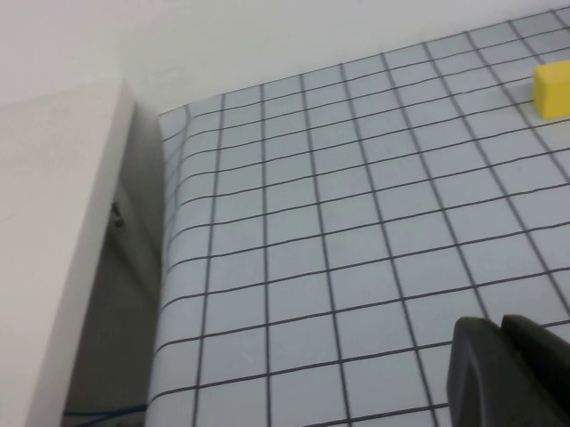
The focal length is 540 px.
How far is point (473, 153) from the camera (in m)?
0.47
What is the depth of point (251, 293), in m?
0.40
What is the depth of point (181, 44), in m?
0.62
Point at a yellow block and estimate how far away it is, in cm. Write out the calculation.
Position in the image: (552, 89)
Edge pixels: (550, 63), (550, 119)
Span in pixels = 119 - 63 = 56 px
True span: about 5.0 cm
Distance from the camera = focal length * true span / span in pixels = 540 * 5.0 / 56 = 48.2 cm
